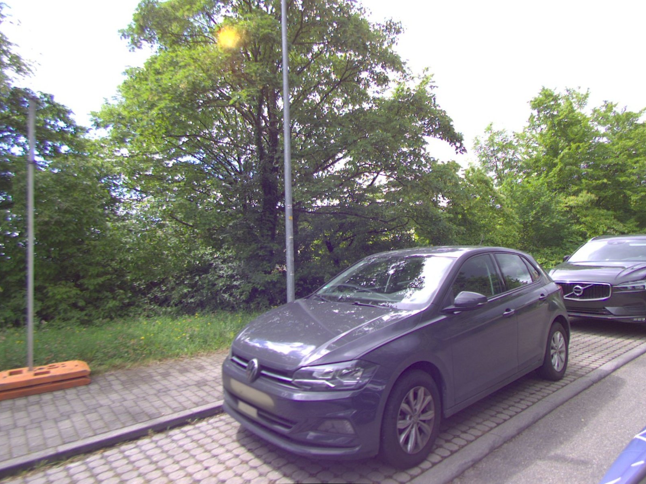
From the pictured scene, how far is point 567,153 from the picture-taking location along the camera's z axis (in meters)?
19.3

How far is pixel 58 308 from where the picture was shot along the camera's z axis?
817cm

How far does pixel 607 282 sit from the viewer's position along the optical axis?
6.39 m

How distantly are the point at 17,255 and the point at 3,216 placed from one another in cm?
81

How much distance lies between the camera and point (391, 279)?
482cm

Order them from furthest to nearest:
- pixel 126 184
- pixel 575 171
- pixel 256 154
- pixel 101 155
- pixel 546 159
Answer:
pixel 546 159, pixel 575 171, pixel 126 184, pixel 101 155, pixel 256 154

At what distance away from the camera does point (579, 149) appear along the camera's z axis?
2208cm

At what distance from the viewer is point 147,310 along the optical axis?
9.13m

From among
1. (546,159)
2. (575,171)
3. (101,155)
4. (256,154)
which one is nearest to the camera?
(256,154)

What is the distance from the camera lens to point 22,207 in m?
7.80

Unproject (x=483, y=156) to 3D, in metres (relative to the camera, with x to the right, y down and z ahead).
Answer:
(9.10, -4.67, 22.57)

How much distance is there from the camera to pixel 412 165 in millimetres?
8476

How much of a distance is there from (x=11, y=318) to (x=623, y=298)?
1055cm

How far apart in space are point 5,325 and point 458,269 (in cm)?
1038

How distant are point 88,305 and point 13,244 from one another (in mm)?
1794

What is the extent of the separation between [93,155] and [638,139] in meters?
24.5

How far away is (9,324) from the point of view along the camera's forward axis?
772 centimetres

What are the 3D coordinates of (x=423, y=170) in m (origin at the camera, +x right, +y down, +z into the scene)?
(2.29, -1.58, 9.10)

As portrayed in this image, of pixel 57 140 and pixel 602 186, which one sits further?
pixel 602 186

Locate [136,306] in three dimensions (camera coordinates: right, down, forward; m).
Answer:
(-4.31, 1.43, 9.34)

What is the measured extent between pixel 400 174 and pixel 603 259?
4012 mm

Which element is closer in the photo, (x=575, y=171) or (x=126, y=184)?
(x=126, y=184)

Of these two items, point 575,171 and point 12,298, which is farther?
point 575,171
